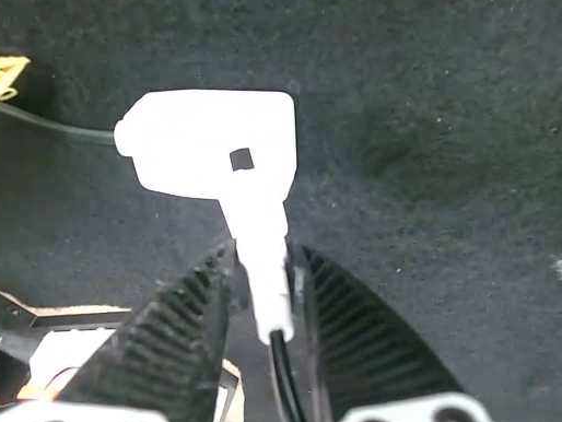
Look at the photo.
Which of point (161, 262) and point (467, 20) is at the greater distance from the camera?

point (161, 262)

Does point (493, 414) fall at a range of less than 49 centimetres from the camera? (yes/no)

Yes.

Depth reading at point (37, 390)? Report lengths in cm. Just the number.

24.5

